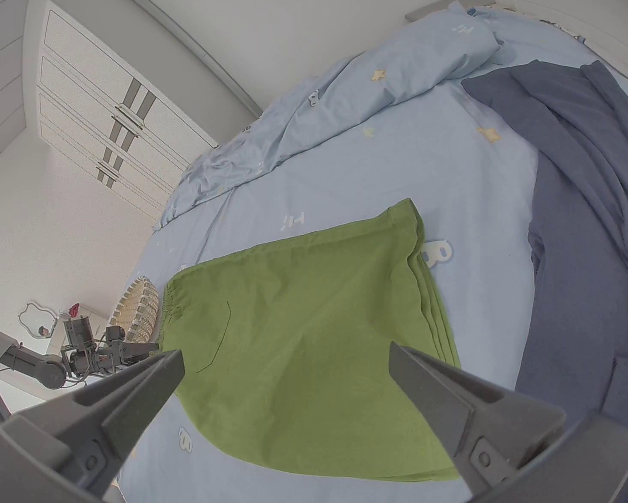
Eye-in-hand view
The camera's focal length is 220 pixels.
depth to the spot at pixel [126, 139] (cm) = 113.0
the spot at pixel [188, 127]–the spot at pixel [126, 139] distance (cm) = 61.0
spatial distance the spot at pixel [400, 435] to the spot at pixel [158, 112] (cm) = 159.2
